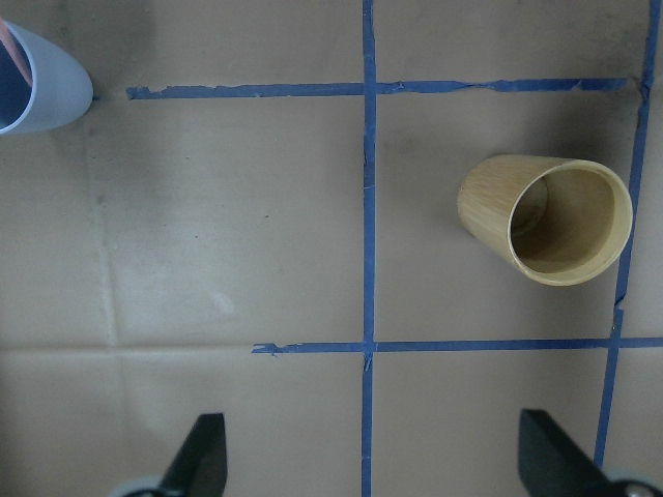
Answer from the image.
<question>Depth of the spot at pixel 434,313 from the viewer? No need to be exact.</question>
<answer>It's about 46 cm away.</answer>
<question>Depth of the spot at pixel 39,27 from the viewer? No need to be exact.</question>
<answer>Maybe 40 cm.</answer>
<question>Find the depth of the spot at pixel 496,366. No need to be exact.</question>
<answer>Somewhere near 47 cm.</answer>
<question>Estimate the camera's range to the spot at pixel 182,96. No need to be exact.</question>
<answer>Around 41 cm.</answer>
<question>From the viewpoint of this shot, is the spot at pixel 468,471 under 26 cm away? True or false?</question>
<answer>false</answer>
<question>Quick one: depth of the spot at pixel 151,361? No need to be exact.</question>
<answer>Approximately 47 cm.</answer>
